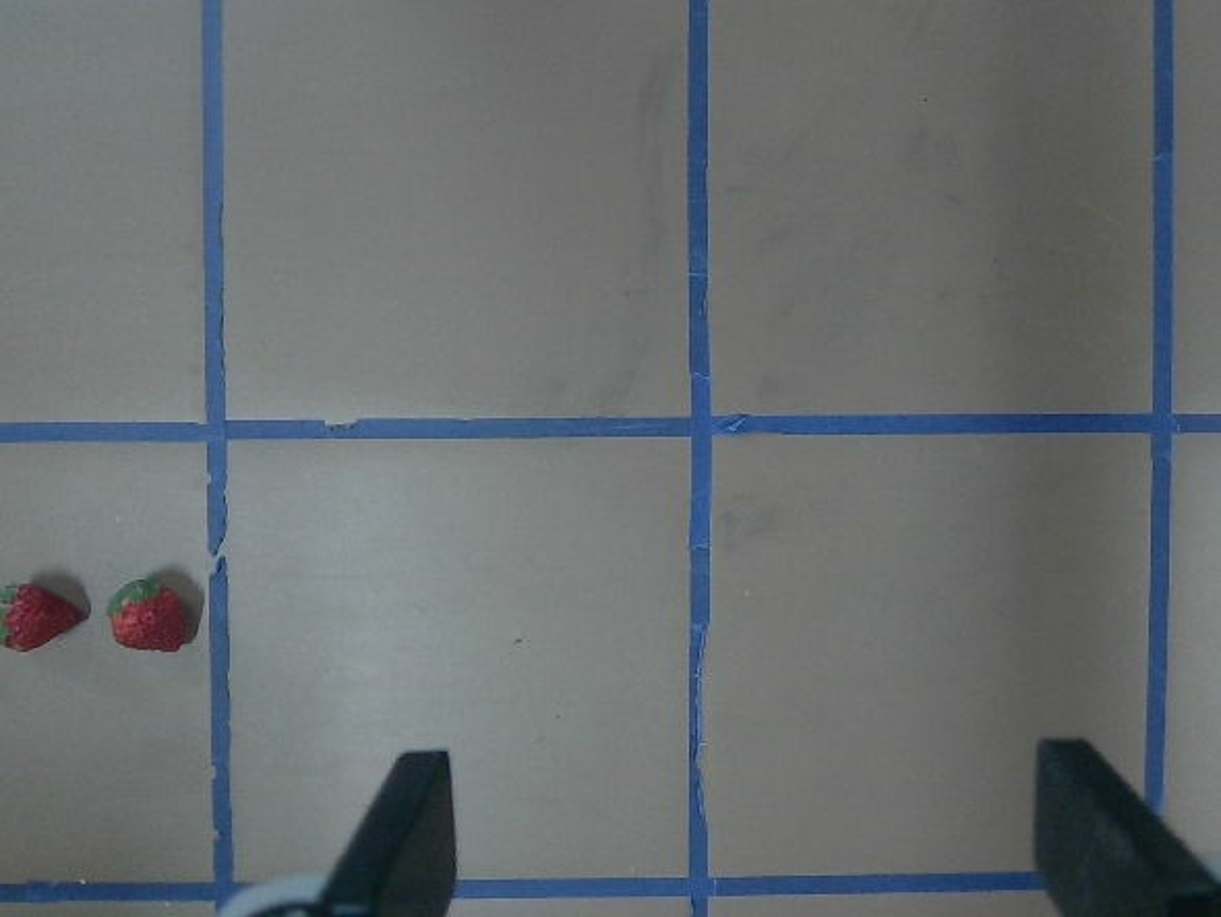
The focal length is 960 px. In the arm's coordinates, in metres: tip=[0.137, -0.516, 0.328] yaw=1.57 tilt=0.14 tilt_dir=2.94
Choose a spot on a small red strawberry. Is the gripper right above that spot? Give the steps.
Small red strawberry: pixel (34, 615)
Going straight down, the gripper lands at: (679, 555)
Error right in the image ≈ -0.313 m
Error up in the image ≈ -0.017 m
Image right, in the arm's axes = (cos(yaw), sin(yaw)) = (cos(1.57), sin(1.57)) = (0.001, 1.000)
Image up, in the arm's axes = (-sin(yaw), cos(yaw)) = (-1.000, 0.001)
Move = error right × image right + error up × image up = -0.313 × (0.001, 1.000) + (-0.017) × (-1.000, 0.001) = (0.017, -0.313) m
New position = tip + move = (0.137, -0.516) + (0.017, -0.313) = (0.154, -0.829) m
Distance to move = √(0.017² + (-0.313)²) = 0.313 m
Lined up (within 0.02 m)? 0.313 ≥ 0.02, so no
